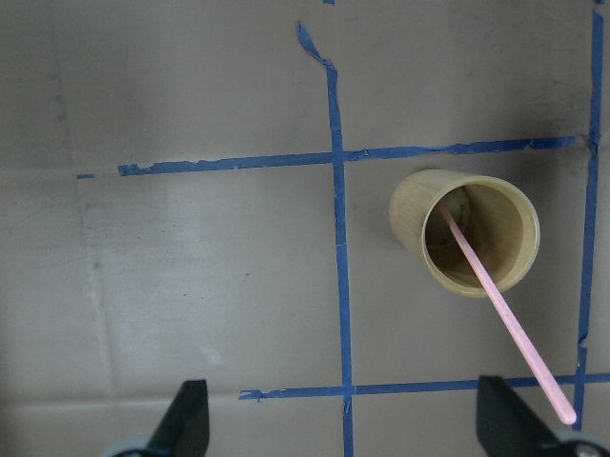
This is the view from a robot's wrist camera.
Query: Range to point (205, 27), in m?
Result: 0.396 metres
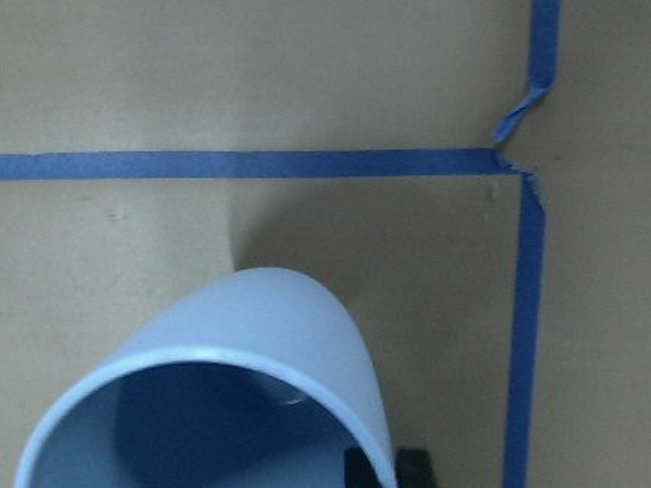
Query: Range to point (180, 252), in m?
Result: 0.268 metres
